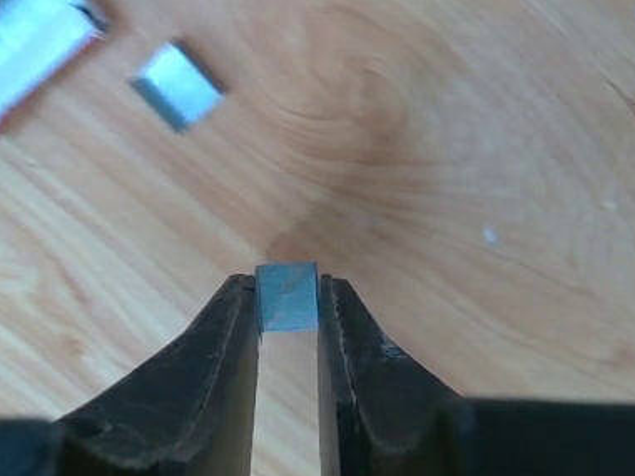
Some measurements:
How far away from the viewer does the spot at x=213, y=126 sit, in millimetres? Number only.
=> 149
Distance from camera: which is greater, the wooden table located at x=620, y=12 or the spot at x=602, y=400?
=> spot at x=602, y=400
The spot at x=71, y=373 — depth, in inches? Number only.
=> 6.9
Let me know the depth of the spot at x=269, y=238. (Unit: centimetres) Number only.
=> 15.9
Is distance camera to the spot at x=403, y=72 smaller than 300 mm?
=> Yes.
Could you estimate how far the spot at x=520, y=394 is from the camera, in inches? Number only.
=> 6.8
